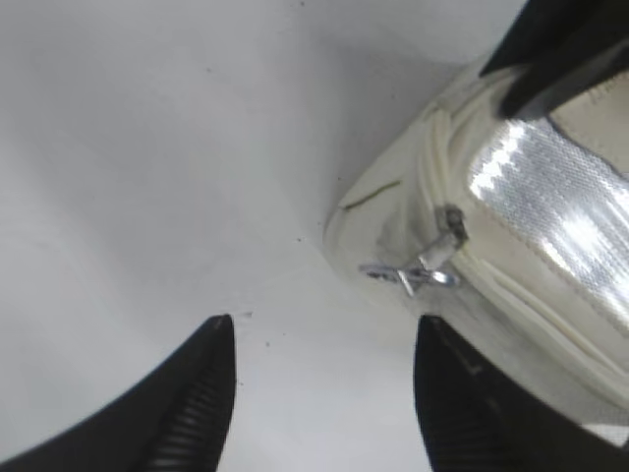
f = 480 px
- Where along the depth axis is the surface at (151, 414), counting from the camera in millimeters? Roughly is fine.
- Relative to the camera, the surface at (151, 414) sits at a depth of 76 millimetres.
- The surface at (486, 372) closer than the surface at (109, 369)? Return a boolean.
- true
- Who is nearer to the camera, the surface at (407, 324) or the surface at (132, 372)?
- The nearer to the camera, of the surface at (407, 324) and the surface at (132, 372), is the surface at (132, 372).
- What's the camera depth reading for the surface at (165, 285) in millimeters? Roughly is fine.
- The distance from the camera to the surface at (165, 285) is 247 millimetres.
